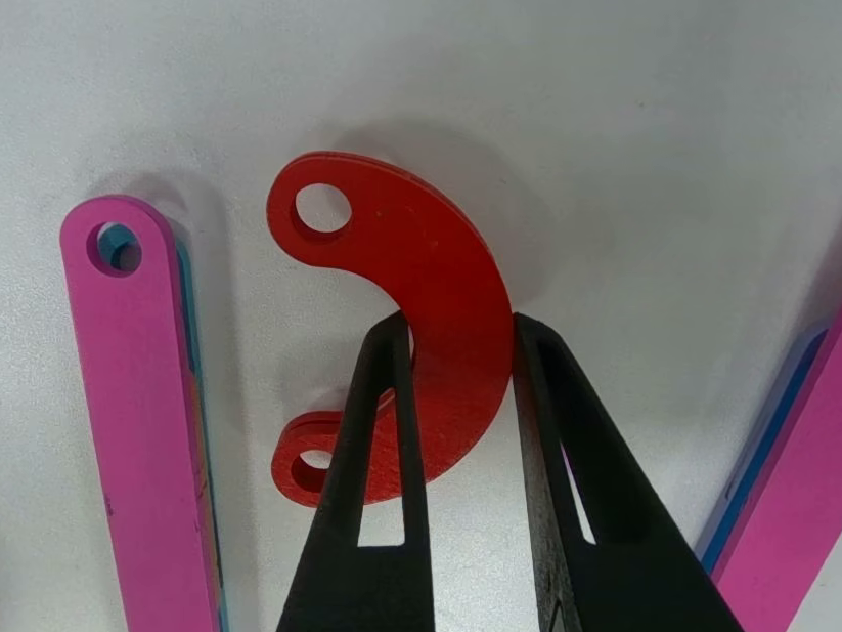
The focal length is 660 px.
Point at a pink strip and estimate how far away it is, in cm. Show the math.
Pixel: (140, 451)
Edges: (98, 468), (205, 450)
Apparent size = sqrt((205 - 98)**2 + (468 - 450)**2) = 109 px
Physical size ~ 2.2 cm
Distance from the camera = focal length * physical size / apparent size = 660 * 2.2 / 109 = 13.3 cm
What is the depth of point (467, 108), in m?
0.118
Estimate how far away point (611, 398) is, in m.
0.138
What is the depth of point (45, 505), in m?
0.149
